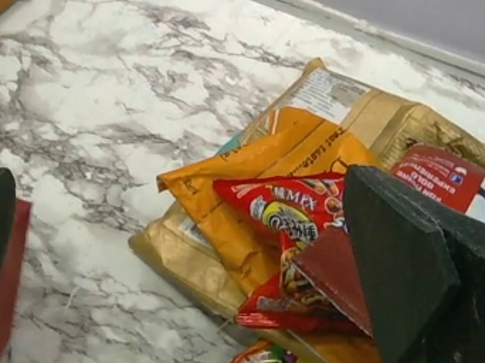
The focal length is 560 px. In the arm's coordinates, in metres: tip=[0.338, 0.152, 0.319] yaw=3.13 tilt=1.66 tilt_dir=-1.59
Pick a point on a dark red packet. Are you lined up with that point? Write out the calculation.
Dark red packet: pixel (457, 183)
Going straight down, the gripper lands: below the picture
Error right in the picture: about 0.176 m
Error up in the picture: about 0.145 m
Picture right, in the arm's axes = (cos(yaw), sin(yaw)) = (cos(3.13), sin(3.13)) = (-1.000, 0.012)
Picture up, in the arm's axes = (-sin(yaw), cos(yaw)) = (-0.012, -1.000)
Move = error right * picture right + error up * picture up = 0.176 * (-1.000, 0.012) + 0.145 * (-0.012, -1.000) = (-0.178, -0.143) m
New position = tip + move = (0.338, 0.152) + (-0.178, -0.143) = (0.160, 0.009) m
Distance to move = sqrt((-0.178)^2 + (-0.143)^2) = 0.228 m
Lined up (within 0.02 m)? 0.228 >= 0.02, so no
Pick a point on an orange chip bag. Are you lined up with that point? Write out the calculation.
Orange chip bag: pixel (272, 160)
Going straight down, the gripper lands: below the picture
Error right in the picture: about 0.047 m
Error up in the picture: about 0.177 m
Picture right, in the arm's axes = (cos(yaw), sin(yaw)) = (cos(3.13), sin(3.13)) = (-1.000, 0.012)
Picture up, in the arm's axes = (-sin(yaw), cos(yaw)) = (-0.012, -1.000)
Move = error right * picture right + error up * picture up = 0.047 * (-1.000, 0.012) + 0.177 * (-0.012, -1.000) = (-0.049, -0.176) m
New position = tip + move = (0.338, 0.152) + (-0.049, -0.176) = (0.289, -0.024) m
Distance to move = sqrt((-0.049)^2 + (-0.176)^2) = 0.183 m
Lined up (within 0.02 m)? 0.183 >= 0.02, so no
